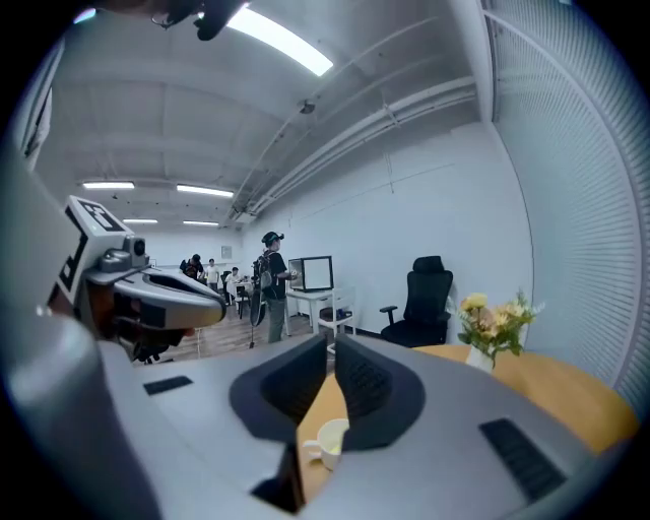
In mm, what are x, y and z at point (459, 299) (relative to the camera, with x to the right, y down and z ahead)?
(1412, 439, 1327)

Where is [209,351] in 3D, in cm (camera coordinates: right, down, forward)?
(-179.1, 141.3, 175.7)

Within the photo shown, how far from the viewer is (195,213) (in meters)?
4.336

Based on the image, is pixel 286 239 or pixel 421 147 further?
pixel 286 239

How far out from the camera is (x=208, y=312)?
0.114 meters

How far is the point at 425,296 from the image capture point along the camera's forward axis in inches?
58.39

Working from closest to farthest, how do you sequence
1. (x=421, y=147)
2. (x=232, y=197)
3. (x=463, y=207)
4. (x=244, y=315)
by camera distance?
(x=463, y=207)
(x=421, y=147)
(x=244, y=315)
(x=232, y=197)

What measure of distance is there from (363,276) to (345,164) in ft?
6.377

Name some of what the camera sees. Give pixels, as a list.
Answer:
- cup (329,443)

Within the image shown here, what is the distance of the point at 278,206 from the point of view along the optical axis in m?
4.109

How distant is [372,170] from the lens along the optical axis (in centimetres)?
207.9

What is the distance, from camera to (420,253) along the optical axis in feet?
5.435

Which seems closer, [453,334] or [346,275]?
[453,334]

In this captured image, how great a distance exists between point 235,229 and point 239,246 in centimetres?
74.8

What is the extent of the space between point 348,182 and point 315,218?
3.203ft

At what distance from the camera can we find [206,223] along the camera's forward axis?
181.66 inches

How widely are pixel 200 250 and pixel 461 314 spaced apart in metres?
6.901

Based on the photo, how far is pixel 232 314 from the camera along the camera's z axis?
3533 mm
